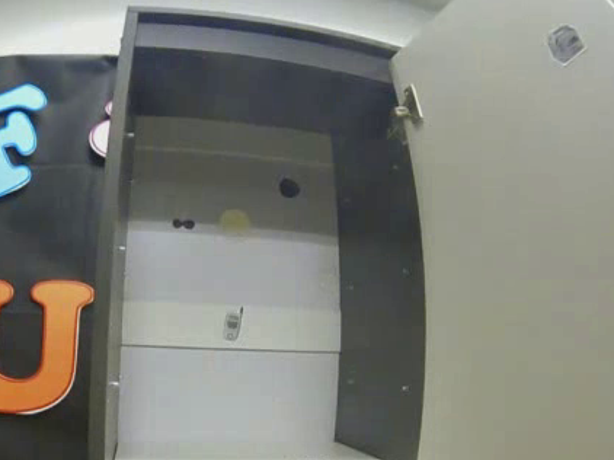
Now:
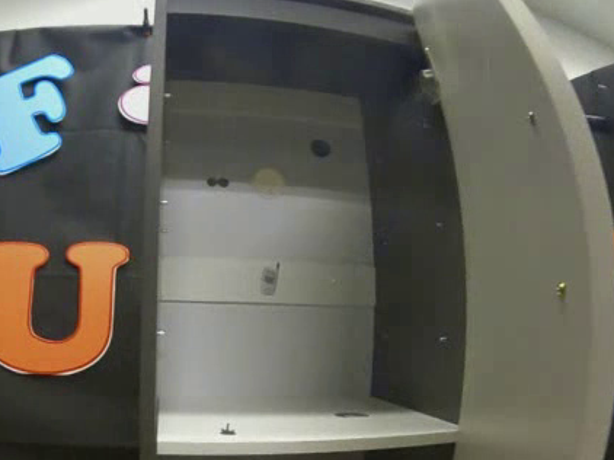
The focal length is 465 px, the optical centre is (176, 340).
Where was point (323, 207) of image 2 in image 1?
[290, 250]
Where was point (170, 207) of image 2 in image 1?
[134, 249]
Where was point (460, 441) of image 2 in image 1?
out of view
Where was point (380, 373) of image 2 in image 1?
[343, 421]
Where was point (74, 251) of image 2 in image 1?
[40, 289]
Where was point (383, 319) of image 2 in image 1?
[346, 364]
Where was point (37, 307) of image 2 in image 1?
[0, 345]
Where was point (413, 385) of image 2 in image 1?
[374, 434]
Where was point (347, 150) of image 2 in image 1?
[316, 191]
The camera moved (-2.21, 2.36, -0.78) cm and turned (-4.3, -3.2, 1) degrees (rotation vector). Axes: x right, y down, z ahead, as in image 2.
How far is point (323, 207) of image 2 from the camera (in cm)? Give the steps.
Match in image 1: (290, 250)
Lens distortion: too large to triangulate
Depth ≈ 70.3 cm
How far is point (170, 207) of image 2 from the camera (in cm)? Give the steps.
Match in image 1: (134, 249)
Lens distortion: too large to triangulate
Depth ≈ 70.4 cm
